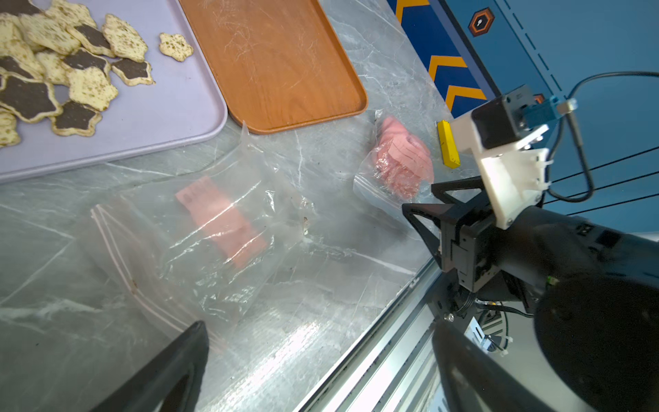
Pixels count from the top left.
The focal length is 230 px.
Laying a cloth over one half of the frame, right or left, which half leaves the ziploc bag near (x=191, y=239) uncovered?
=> Right.
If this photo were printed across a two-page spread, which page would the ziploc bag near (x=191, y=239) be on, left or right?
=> Left.
